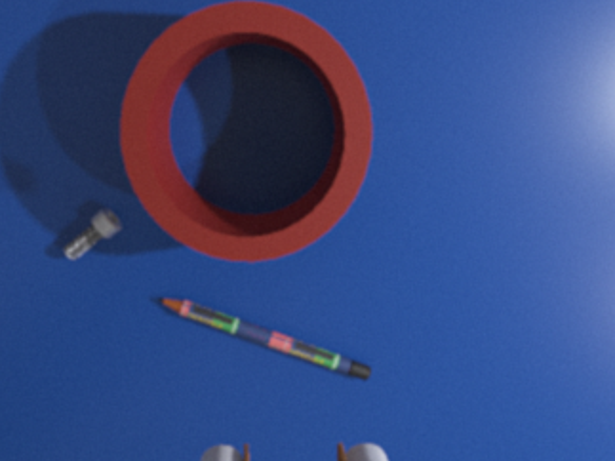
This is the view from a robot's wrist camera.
- Report the depth value at point 396,193.
Options: 0.29 m | 0.54 m
- 0.29 m
- How far away from the viewer does the bolt at pixel 94,233 sit?
Options: 0.16 m | 0.47 m | 0.28 m | 0.81 m
- 0.28 m
- Let me know the depth of the pen at pixel 269,338.
Options: 0.57 m | 0.29 m
- 0.29 m
- In this picture, how far from the camera is point 614,200?
Options: 0.29 m | 0.75 m | 0.47 m | 1.19 m
- 0.29 m
- dist the bolt at pixel 94,233 to the pen at pixel 269,338?
Options: 0.19 m | 0.10 m
- 0.10 m
- Say the depth of point 61,155.
Options: 0.54 m | 0.14 m | 0.28 m
- 0.28 m
